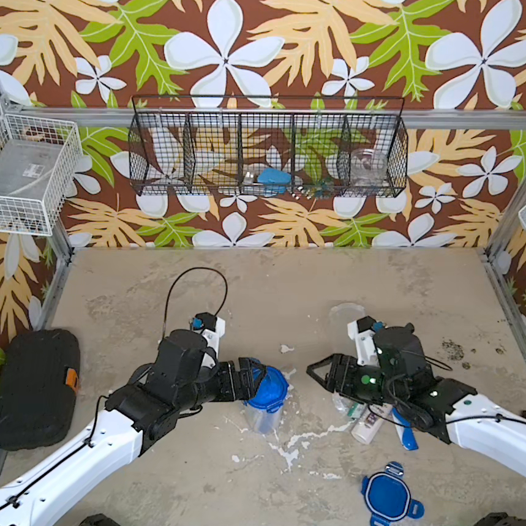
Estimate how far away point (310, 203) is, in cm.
116.2
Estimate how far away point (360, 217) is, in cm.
118.9
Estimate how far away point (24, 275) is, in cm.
107.9
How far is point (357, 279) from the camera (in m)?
1.19
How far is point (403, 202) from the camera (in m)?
1.16
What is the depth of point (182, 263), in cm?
121.1
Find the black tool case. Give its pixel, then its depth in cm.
(37, 387), 90.0 cm
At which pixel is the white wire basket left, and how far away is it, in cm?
(11, 173), 86.8 cm
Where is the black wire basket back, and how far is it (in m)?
(211, 145), 1.016 m
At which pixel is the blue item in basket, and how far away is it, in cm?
(274, 178), 96.0 cm
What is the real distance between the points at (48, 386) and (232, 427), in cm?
38.1
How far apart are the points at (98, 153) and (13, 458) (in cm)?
67.6
